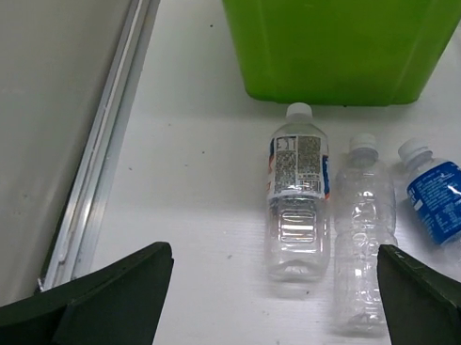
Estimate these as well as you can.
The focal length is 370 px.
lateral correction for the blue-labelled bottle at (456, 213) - Right
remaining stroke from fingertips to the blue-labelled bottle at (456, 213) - 143 millimetres
